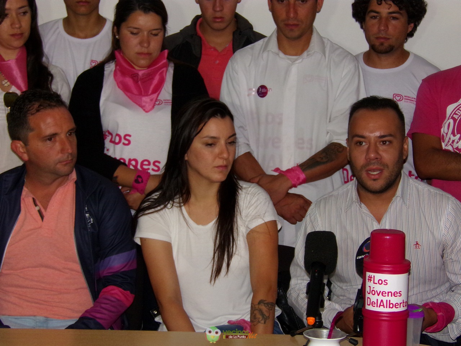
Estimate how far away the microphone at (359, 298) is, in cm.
282.0
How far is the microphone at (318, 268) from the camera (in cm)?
279.0
